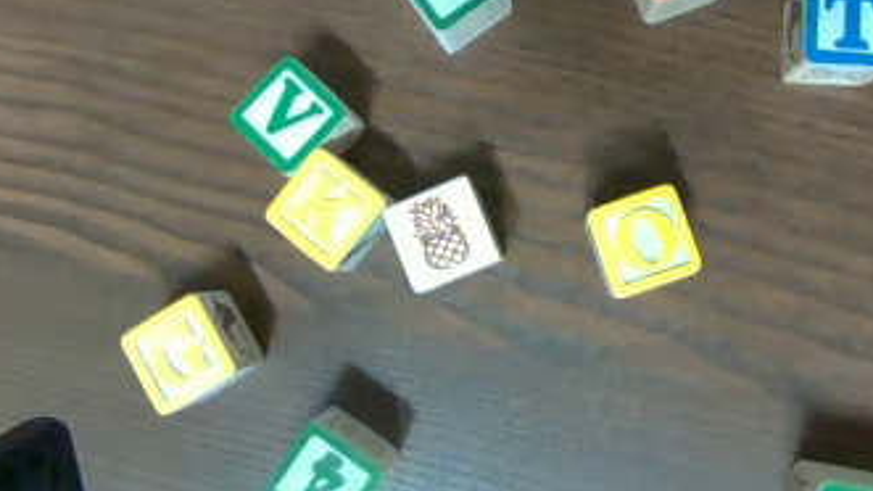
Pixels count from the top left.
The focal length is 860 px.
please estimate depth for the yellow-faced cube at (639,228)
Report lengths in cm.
27.5
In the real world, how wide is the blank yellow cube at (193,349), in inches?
1.5
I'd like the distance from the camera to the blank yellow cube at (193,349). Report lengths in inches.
11.0
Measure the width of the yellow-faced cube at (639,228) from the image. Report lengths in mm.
31
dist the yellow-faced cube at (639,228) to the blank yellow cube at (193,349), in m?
0.150
